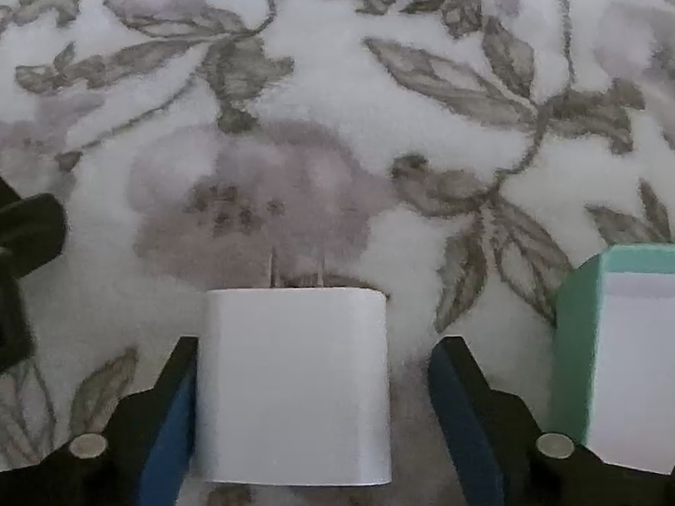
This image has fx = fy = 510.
The white charger @ (x=290, y=364) appears at a camera distance of 100 mm.
The width of the white charger @ (x=290, y=364) is 40 mm.
